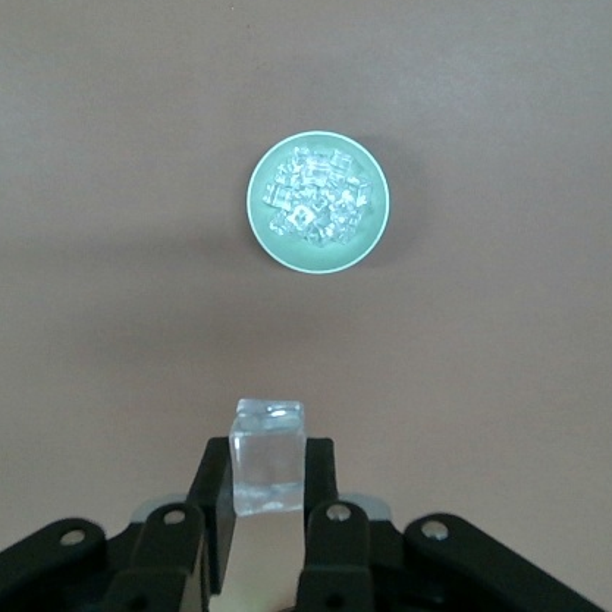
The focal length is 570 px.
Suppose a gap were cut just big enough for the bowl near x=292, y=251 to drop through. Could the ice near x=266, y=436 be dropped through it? yes
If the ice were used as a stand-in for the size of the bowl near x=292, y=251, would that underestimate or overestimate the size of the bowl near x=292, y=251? underestimate
